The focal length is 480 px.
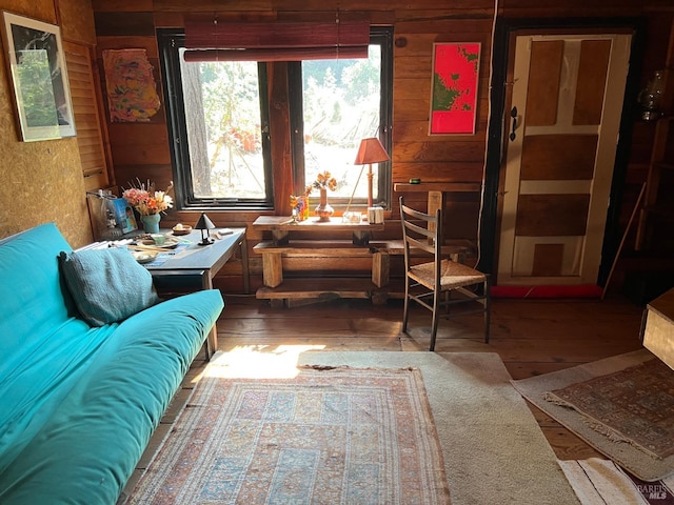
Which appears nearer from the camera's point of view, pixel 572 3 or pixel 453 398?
pixel 453 398

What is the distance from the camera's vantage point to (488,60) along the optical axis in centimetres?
320

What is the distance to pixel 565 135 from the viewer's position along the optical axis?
3.32 meters

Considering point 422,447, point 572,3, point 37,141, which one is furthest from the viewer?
point 572,3

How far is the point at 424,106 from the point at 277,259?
147 centimetres

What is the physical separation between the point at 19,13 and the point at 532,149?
10.4 feet

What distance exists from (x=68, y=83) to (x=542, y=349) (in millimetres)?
3239

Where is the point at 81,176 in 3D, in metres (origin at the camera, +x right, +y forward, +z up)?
(-1.62, 3.04, 0.48)

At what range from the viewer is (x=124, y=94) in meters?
3.29

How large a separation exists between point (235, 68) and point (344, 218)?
1.27 m

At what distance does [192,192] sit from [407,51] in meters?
1.82

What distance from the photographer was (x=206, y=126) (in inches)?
136

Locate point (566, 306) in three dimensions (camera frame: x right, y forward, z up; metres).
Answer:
(1.63, 3.43, -0.39)

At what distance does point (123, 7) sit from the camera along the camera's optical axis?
10.3ft

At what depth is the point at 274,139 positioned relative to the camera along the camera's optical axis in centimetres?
335

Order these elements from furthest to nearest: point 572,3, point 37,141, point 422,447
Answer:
point 572,3
point 37,141
point 422,447

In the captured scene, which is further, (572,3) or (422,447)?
(572,3)

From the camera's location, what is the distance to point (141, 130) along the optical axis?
338cm

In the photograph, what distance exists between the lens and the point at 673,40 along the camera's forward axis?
3.11 m

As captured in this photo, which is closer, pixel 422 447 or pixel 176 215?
pixel 422 447

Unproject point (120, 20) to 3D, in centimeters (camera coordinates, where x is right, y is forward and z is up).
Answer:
(-143, 317, 154)

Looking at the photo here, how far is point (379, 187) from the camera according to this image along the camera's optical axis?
352cm

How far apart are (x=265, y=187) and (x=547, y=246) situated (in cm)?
212
